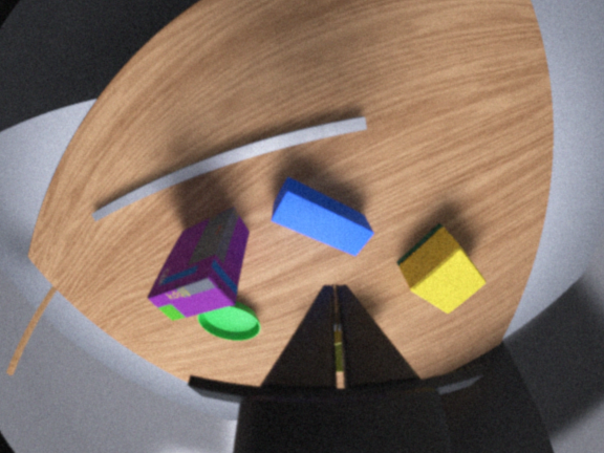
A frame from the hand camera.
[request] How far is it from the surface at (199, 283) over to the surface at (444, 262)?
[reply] Approx. 18.2 cm
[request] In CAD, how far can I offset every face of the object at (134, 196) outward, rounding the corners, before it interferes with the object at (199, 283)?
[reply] Approx. 3.4 cm
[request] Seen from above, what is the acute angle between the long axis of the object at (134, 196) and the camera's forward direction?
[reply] Approx. 80°
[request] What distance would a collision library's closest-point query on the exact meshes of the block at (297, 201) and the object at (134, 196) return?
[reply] Approx. 2.3 cm
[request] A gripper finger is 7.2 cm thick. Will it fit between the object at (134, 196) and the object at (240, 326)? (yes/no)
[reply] Yes
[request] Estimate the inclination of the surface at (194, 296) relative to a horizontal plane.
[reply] Approx. 0°
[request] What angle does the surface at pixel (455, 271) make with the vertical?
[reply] Approx. 90°
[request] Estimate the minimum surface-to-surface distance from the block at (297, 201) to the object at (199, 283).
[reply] Approx. 2.9 cm
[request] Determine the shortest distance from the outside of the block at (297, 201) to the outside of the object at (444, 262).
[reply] Approx. 6.2 cm
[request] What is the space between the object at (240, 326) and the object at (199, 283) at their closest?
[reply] Approx. 6.0 cm
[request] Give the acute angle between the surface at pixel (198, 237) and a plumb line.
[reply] Approx. 0°
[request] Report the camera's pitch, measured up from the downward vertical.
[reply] Approx. 33°
